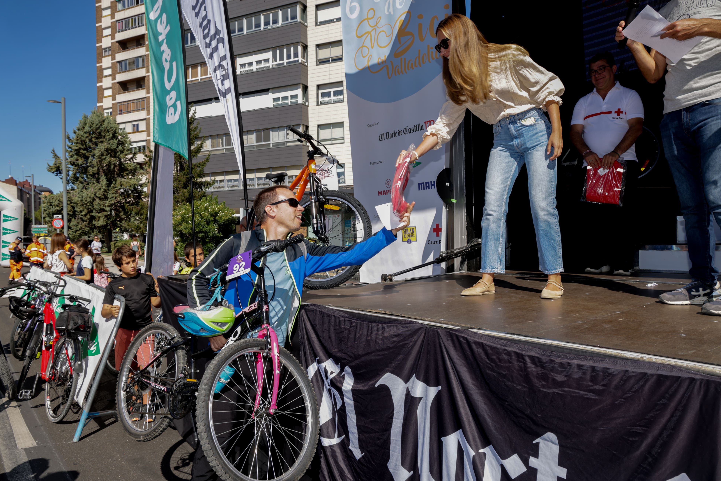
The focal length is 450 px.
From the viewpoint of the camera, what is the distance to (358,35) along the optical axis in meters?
5.35

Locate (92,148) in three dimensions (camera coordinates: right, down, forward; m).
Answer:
(-20.20, -6.94, 33.81)

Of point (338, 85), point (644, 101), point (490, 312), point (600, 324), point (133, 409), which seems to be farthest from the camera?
point (338, 85)

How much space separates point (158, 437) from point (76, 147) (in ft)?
118

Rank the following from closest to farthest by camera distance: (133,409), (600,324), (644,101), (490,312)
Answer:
(600,324) < (490,312) < (133,409) < (644,101)

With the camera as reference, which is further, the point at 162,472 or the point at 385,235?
the point at 162,472

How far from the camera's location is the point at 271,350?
226cm

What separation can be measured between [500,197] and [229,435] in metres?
2.10

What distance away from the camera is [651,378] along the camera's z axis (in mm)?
1311

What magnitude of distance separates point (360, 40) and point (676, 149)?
154 inches

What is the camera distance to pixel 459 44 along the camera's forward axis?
267 centimetres

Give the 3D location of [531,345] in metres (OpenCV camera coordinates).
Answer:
(0.63, 0.39, 1.66)

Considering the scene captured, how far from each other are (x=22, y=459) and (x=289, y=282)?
9.28 ft

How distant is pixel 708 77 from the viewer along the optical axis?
2107 millimetres

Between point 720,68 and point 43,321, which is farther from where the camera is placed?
point 43,321

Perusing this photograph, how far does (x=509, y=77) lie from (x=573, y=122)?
101 centimetres

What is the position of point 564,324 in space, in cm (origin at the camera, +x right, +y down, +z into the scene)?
(88, 36, 193)

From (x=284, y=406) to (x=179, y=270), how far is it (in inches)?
272

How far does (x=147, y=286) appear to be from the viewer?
4.80 meters

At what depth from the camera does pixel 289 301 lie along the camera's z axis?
106 inches

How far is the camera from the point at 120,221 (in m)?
33.6

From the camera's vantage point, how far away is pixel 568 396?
1486 millimetres

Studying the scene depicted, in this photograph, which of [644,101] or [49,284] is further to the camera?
[49,284]
